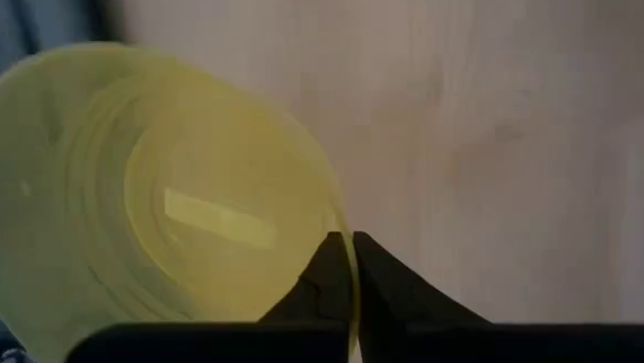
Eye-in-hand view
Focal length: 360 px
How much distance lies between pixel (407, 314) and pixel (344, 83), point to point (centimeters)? 17.4 centimeters
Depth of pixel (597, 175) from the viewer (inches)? 7.4 inches
